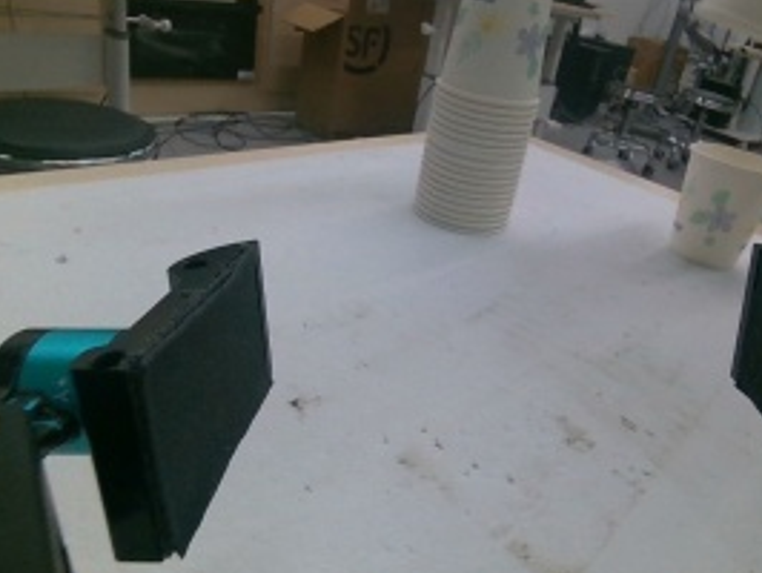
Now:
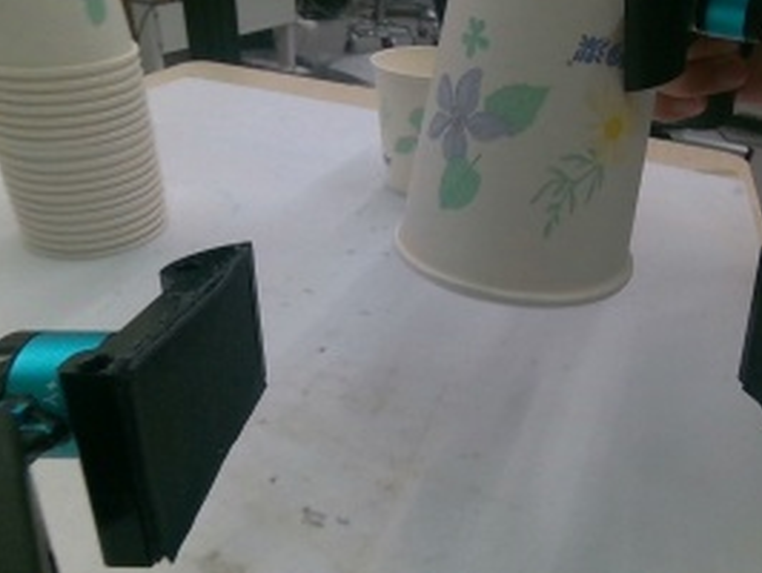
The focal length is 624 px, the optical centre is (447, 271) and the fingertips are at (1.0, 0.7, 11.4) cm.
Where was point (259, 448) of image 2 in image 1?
[587, 374]
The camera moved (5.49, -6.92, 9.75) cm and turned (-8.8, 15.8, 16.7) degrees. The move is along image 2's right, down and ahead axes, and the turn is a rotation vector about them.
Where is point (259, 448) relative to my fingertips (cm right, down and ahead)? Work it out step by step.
Same point in image 1: (587, 374)
Lens distortion: small
With the camera's turn undone = (587, 374) rotated by (8.8, -15.8, -16.7) degrees = (423, 258)
Disparity in y = 258 - 448 = -190 px
Pixels from centre = 258 - 271 = -13 px
Depth = (focal length * move down - pixels from centre * move ahead) / disparity = (624 * (-6.92) - (-13) * 9.75) / (-190) = (-4318.08 - (-126.75)) / (-190) = -4191.33 / (-190) = 22.1 cm
Right of the camera = (x - centre x) * depth / focal length = (259 - 447) * 22.1 / 624 = -6.7 cm
Down from the camera = (y - centre y) * depth / focal length = (448 - 271) * 22.1 / 624 = 6.3 cm
Offset = (right, down, depth) - fingertips = (-6.7, 6.3, 22.1) - (1.0, 0.7, 11.4) = (-7.7, 5.6, 10.7) cm
Between the fingers? no
